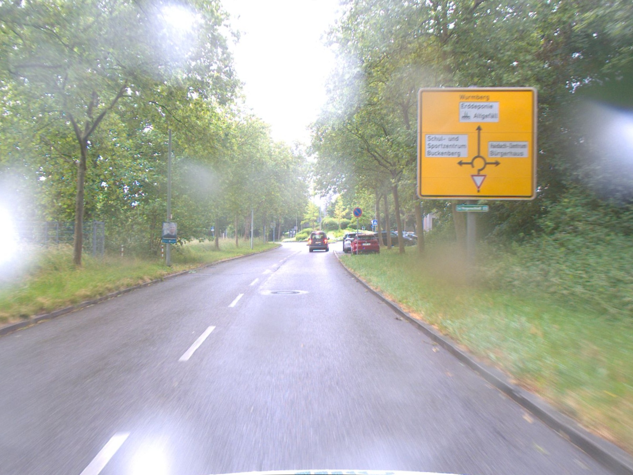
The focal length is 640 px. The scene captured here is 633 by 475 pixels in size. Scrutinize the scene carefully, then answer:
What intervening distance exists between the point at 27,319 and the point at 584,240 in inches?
487

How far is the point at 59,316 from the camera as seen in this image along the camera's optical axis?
12638 mm

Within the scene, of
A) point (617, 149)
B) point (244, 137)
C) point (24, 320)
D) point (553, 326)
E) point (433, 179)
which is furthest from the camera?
point (244, 137)

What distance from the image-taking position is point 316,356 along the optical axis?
26.6 ft

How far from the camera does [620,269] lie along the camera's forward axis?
11.0 metres

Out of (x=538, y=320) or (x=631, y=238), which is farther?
(x=631, y=238)

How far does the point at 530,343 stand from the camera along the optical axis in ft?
24.4

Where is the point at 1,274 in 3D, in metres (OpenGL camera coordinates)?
(-8.66, -0.98, -17.51)

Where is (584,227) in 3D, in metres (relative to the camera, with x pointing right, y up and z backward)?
(7.22, 0.27, -17.27)

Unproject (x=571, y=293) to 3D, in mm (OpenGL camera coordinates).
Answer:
(4633, -978, -11669)

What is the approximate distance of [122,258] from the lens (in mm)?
27844

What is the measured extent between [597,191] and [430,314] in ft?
31.0

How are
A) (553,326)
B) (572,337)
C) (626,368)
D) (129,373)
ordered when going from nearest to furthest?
(626,368) < (129,373) < (572,337) < (553,326)

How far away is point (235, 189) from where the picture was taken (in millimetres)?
49696

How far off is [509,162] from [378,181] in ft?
10.2

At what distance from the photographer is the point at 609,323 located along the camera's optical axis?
966cm

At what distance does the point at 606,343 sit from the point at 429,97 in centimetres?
888

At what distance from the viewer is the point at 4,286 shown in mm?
14722

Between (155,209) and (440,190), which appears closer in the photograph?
(440,190)

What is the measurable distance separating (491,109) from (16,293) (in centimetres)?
1124

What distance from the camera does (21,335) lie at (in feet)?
33.4

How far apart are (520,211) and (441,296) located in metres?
12.9

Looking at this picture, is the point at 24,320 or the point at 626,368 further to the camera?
the point at 24,320
